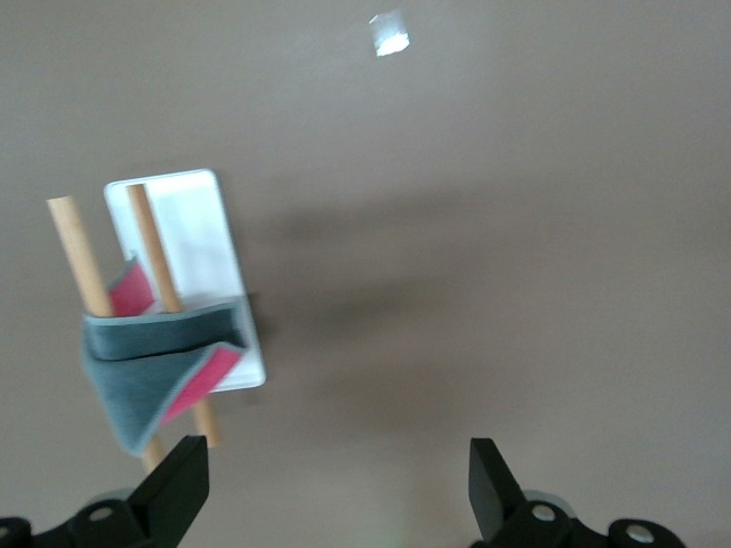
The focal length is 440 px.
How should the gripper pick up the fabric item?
Pinch a loose fold gently, clear of the rods.
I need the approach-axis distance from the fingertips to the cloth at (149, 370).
17cm
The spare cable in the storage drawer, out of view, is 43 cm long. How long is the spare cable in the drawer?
43 cm
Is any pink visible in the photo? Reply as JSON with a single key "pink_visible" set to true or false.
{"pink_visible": true}
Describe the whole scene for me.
A wrist or gripper camera looks at a plain grey-brown surface, with two black jaws at the bottom edge. On the left, a teal and pink cloth is draped around two light wooden rods, next to a pale rounded rectangular panel. A small shiny clear or silvery piece sits near the top, and soft shadows cross the middle.
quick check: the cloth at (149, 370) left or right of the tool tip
Left
